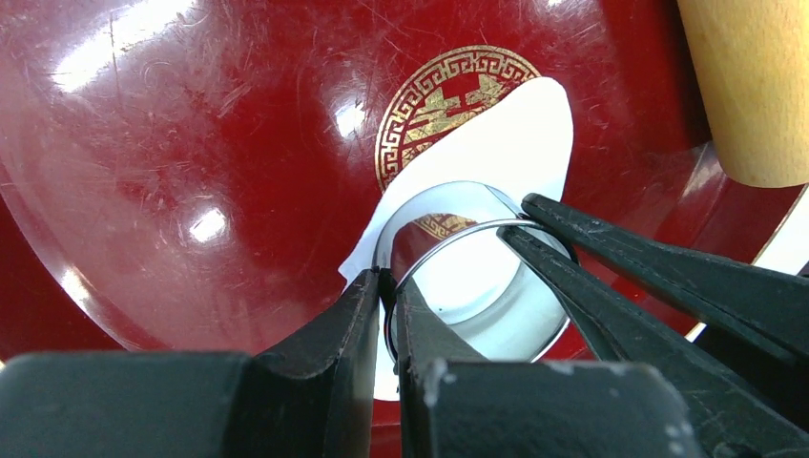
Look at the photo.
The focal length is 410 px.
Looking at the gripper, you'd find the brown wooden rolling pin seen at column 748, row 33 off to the right in this shot.
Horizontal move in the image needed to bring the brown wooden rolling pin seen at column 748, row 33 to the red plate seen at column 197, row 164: left.
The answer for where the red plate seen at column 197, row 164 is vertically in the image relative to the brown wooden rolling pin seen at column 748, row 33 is down.
